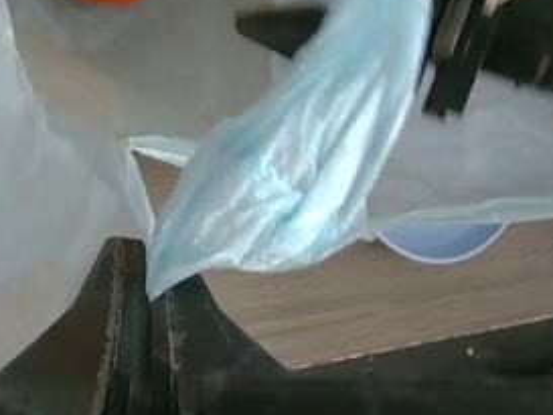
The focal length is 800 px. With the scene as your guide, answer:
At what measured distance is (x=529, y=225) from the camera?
65.0 cm

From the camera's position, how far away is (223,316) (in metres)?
0.10

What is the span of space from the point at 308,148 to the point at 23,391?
5.8 cm

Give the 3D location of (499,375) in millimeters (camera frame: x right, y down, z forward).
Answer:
(164, 125, 633)

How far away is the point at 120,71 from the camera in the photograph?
1.420 feet

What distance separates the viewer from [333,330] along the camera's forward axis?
0.53 meters

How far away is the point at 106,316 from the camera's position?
102 millimetres

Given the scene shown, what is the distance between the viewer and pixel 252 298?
0.49 meters

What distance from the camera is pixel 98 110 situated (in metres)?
0.42

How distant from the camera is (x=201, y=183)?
11.8 cm

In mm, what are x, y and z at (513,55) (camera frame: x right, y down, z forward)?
(76, -50, 270)

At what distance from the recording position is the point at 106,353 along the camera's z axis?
0.09 m

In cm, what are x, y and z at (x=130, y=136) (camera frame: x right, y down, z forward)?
(-7.9, -3.8, 42.5)

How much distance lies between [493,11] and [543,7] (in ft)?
0.06
